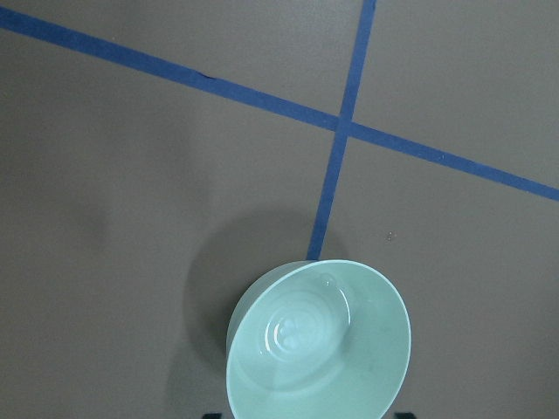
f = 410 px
**From this vantage point, how far off is the spot at pixel (444, 280)? [inches]**
12.5in

**what is distance of the spot at pixel (457, 283) to the camera
[inches]**
12.7in

**What's the camera depth reading for the spot at pixel (196, 52)? [inches]**
9.2in

**So how far is the spot at pixel (444, 280) from the spot at pixel (320, 346)? [inches]**
4.5in

